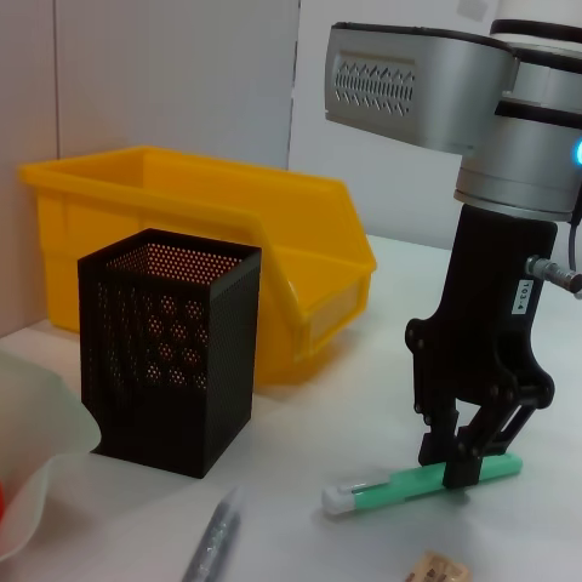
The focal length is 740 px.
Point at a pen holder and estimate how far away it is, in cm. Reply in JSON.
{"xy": [169, 352], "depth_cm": 36.9}
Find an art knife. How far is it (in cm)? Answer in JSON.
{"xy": [386, 491], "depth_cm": 37.4}
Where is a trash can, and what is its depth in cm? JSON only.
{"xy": [193, 206], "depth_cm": 45.7}
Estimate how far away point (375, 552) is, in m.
0.35
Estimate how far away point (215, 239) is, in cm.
46.4
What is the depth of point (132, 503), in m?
0.37
